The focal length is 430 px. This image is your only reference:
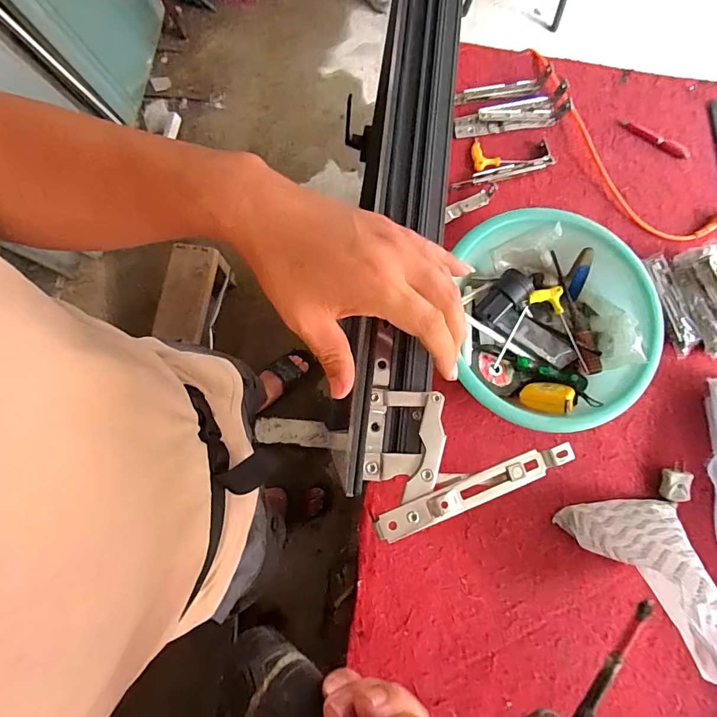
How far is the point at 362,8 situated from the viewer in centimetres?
180.3

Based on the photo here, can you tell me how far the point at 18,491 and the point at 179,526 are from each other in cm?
13.6

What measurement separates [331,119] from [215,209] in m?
1.688

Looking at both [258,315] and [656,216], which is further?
[258,315]

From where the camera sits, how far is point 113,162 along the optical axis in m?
0.286

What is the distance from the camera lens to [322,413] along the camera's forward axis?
1.465 meters

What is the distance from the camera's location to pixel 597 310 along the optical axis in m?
0.686

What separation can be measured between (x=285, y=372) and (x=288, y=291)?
1.194 metres

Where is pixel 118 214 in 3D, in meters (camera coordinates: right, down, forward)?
(-0.164, -0.098, 0.291)

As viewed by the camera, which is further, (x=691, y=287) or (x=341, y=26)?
(x=341, y=26)

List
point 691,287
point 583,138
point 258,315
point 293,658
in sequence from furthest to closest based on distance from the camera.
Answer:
point 258,315, point 583,138, point 691,287, point 293,658

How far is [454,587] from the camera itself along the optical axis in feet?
2.036

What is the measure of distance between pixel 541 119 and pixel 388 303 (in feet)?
2.346

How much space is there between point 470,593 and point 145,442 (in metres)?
0.521

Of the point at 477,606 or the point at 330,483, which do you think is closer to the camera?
the point at 477,606

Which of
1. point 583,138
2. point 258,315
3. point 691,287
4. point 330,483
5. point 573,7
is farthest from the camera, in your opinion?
point 573,7

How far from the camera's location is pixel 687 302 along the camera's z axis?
700 millimetres

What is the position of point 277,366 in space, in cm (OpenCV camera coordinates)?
(-27.6, 2.7, 145.7)

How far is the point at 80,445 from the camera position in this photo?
25.6 centimetres

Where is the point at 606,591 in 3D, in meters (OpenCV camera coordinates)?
(0.367, 0.344, 0.632)

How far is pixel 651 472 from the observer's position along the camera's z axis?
0.665 m

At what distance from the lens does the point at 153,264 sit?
158.7 cm

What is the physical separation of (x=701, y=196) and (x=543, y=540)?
0.667 meters
